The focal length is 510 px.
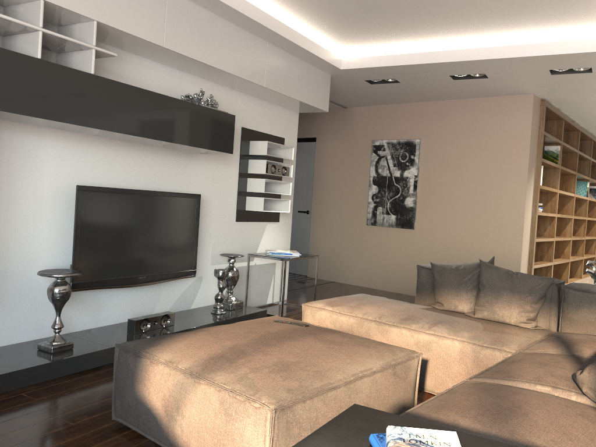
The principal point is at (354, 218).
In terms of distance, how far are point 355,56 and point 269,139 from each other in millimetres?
1253

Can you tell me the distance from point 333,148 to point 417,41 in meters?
2.86

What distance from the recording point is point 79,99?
3.00m

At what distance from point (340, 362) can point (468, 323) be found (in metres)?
1.19

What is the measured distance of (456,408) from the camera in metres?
1.75

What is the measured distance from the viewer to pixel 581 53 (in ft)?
14.1

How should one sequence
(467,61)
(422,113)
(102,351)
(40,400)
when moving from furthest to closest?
(422,113)
(467,61)
(102,351)
(40,400)

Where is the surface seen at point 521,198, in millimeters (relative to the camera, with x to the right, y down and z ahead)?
(1895, -223, 5812)

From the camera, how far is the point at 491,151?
6031 millimetres

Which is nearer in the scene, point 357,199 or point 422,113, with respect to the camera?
point 422,113

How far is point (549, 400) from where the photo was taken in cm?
185

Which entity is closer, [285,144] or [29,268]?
[29,268]

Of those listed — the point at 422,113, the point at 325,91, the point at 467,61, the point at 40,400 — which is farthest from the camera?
the point at 422,113

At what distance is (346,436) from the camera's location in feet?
3.84

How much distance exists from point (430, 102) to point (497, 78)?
1393mm

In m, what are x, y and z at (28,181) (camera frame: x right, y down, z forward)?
(-2.01, -0.22, 3.15)

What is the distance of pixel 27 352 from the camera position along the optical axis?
118 inches

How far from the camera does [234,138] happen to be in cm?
480

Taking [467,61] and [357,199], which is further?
[357,199]

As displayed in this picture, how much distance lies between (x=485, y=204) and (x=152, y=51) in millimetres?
3975

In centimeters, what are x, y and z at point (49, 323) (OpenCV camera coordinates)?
(-198, 68, 333)

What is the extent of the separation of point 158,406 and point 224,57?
2.84 metres

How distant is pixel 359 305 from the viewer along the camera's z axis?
3.55m
